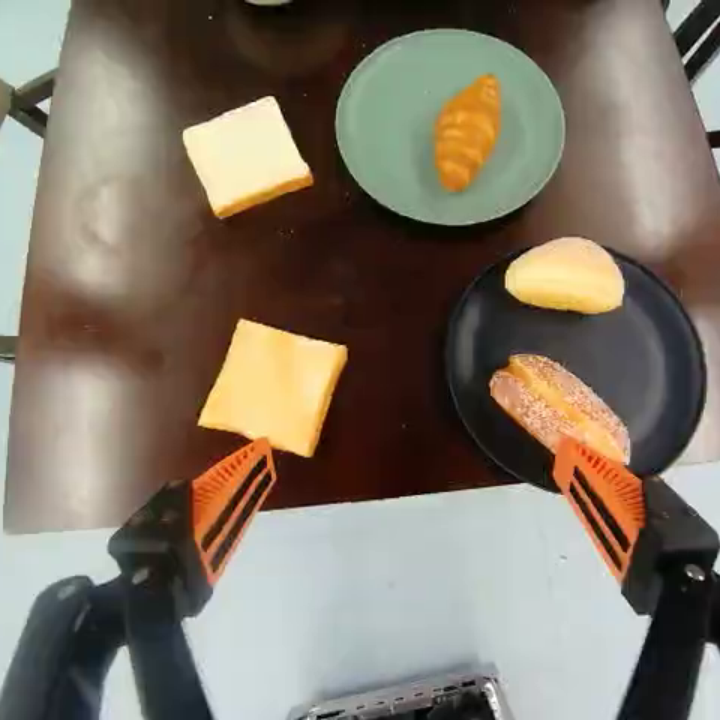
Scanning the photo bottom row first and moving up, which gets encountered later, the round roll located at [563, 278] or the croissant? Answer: the croissant
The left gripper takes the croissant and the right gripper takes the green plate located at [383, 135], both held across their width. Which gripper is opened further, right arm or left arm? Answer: right arm
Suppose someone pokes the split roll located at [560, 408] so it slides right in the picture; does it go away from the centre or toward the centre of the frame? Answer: away from the centre
